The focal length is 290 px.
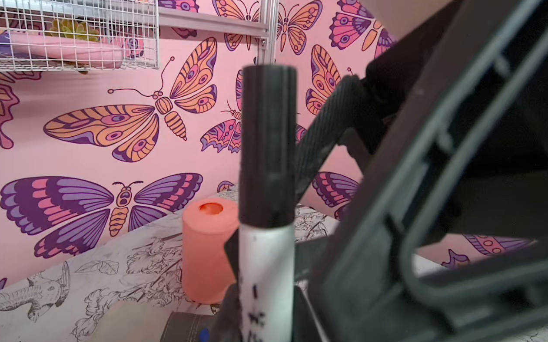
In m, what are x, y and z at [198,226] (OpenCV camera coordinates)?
(-0.108, 0.072, 0.423)

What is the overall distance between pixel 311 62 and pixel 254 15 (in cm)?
18.5

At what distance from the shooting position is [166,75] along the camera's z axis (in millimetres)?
574

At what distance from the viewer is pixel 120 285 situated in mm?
474

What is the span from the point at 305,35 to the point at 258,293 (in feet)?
2.354

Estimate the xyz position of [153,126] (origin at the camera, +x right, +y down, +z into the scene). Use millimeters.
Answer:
(-246, -87, 583)

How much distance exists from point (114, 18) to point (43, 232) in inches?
13.55

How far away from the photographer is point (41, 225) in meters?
0.473

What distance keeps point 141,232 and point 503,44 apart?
0.643 meters

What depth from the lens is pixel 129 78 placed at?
20.36 inches

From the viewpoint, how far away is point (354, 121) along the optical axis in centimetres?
11.1

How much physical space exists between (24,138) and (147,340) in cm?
32.5

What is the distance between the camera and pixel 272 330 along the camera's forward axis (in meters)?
0.069

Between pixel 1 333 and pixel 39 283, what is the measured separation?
8.5cm

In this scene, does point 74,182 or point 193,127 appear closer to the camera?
point 74,182

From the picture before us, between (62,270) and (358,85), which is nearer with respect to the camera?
(358,85)

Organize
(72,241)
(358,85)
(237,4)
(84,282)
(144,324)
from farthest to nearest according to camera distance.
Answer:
(237,4) > (72,241) > (84,282) > (144,324) > (358,85)

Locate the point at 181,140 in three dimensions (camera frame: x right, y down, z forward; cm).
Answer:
(-20.9, -6.6, 64.6)

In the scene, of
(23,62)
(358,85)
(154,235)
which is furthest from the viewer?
(154,235)

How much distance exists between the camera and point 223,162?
77.2cm

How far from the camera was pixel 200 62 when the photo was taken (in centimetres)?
62.8

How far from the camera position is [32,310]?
41.8cm

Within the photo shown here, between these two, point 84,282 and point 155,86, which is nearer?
point 84,282
